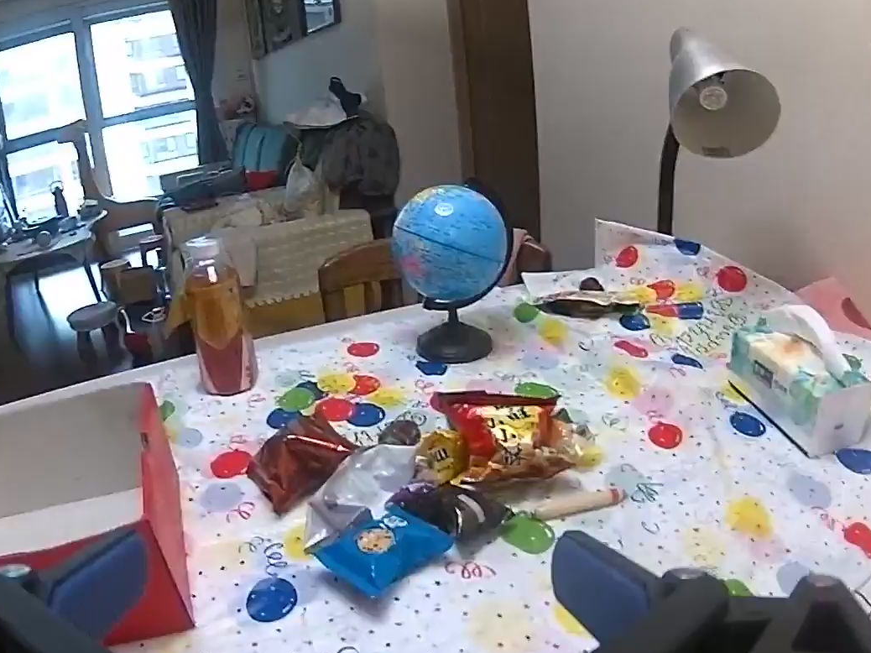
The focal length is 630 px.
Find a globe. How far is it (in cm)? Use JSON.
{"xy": [452, 239], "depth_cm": 67.8}
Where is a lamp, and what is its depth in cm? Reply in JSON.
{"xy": [723, 107], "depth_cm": 59.7}
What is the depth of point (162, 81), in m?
4.557
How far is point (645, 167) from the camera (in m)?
1.086
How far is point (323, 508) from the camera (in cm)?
48.3
